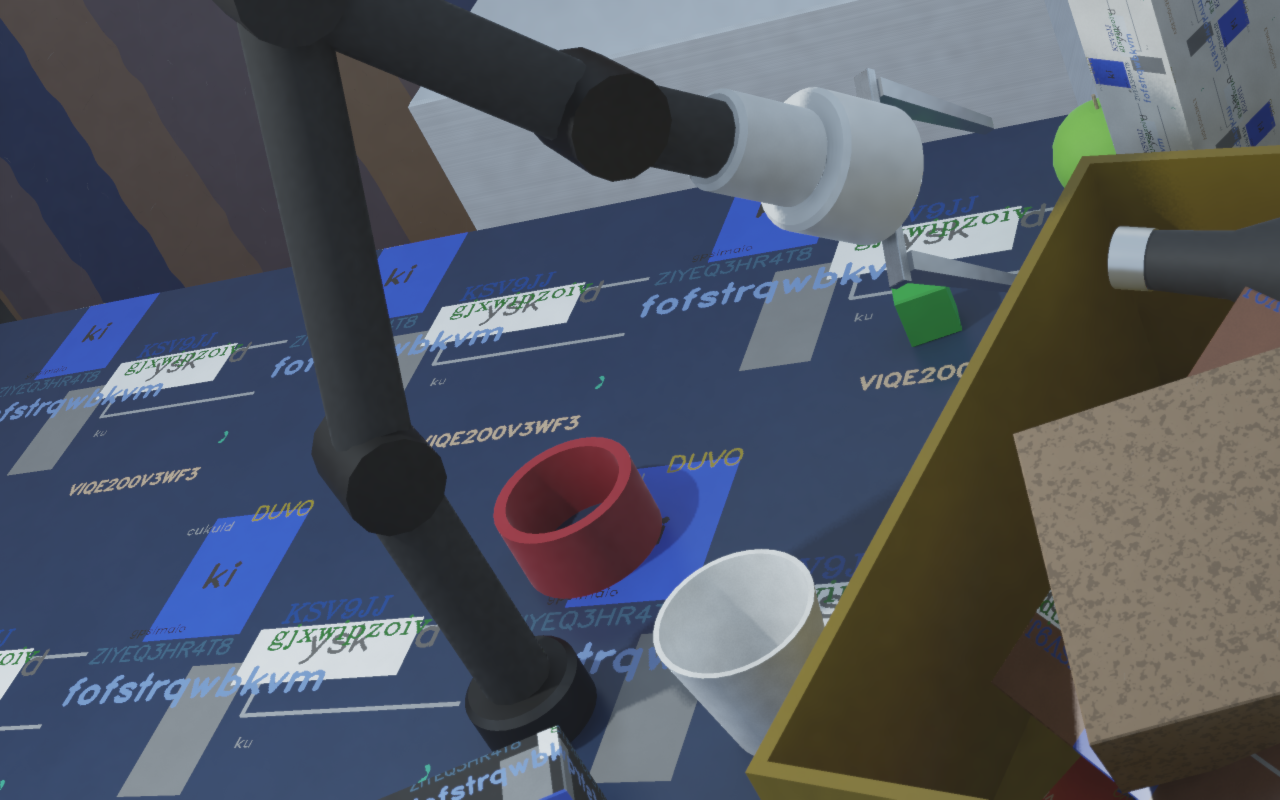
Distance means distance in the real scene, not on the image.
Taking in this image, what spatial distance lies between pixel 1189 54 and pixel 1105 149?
0.780 ft

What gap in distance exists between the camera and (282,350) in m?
1.528

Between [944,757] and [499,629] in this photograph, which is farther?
[499,629]

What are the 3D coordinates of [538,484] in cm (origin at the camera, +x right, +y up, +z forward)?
(-6.4, -5.3, 117.2)

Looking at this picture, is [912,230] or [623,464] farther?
[912,230]

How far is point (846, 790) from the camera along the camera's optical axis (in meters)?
0.699

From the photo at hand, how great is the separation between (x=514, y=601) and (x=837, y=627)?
416mm

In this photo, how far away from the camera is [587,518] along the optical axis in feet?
3.617

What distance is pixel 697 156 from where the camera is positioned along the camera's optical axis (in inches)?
36.38

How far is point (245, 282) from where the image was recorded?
65.14 inches

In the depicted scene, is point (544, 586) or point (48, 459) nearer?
point (544, 586)

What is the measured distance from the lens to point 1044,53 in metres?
2.075

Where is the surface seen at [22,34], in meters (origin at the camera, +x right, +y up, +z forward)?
(-0.998, 0.591, 3.018)

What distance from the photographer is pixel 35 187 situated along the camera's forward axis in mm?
3126

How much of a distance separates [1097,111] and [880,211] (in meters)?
0.270

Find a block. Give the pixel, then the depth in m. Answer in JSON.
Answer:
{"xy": [926, 312], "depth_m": 1.165}

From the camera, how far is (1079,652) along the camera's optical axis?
726 mm

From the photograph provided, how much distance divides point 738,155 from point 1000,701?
29.5 centimetres

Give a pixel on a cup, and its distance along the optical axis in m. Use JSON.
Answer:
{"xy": [739, 632], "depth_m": 0.991}
